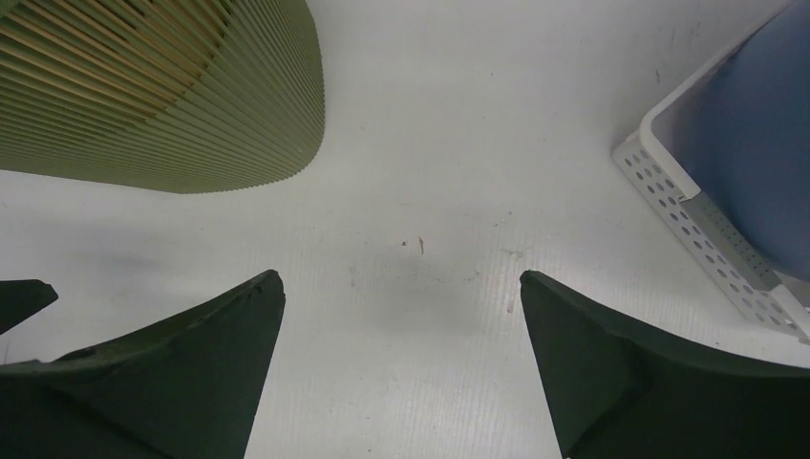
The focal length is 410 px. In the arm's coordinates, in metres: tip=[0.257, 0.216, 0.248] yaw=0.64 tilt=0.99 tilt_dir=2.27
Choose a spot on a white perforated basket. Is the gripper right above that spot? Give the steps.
White perforated basket: at (730, 260)
Going straight down, the gripper lands at: (428, 280)
Error right in the picture ~ 0.218 m
Error up in the picture ~ 0.015 m
Picture right, in the arm's axes = (cos(yaw), sin(yaw)) = (cos(0.64), sin(0.64)) = (0.802, 0.597)
Picture up, in the arm's axes = (-sin(yaw), cos(yaw)) = (-0.597, 0.802)
Move = error right * picture right + error up * picture up = 0.218 * (0.802, 0.597) + 0.015 * (-0.597, 0.802) = (0.166, 0.142) m
Target = tip + move = (0.257, 0.216) + (0.166, 0.142) = (0.423, 0.358) m
Distance to move = sqrt(0.166**2 + 0.142**2) = 0.218 m
Lined up (within 0.02 m)? 0.218 >= 0.02, so no
